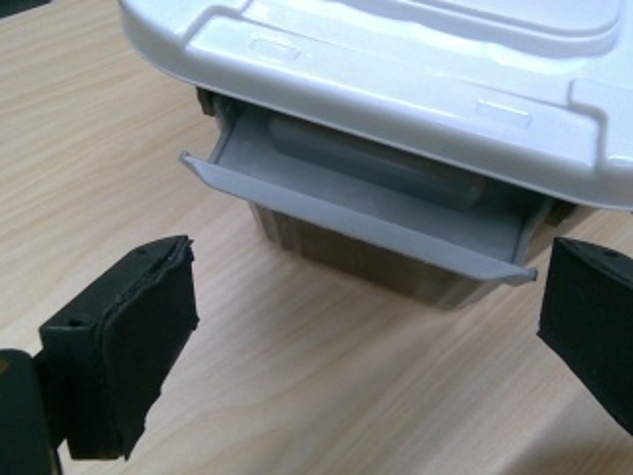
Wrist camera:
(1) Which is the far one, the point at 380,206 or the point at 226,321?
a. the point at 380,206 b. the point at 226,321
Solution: b.
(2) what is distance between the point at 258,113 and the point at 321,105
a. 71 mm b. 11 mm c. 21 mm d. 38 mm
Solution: d.
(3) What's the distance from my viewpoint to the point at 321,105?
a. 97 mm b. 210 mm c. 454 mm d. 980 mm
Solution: a.
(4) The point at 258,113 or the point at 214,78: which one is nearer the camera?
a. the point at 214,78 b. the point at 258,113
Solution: a.
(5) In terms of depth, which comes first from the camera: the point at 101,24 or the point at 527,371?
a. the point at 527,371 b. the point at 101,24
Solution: a.
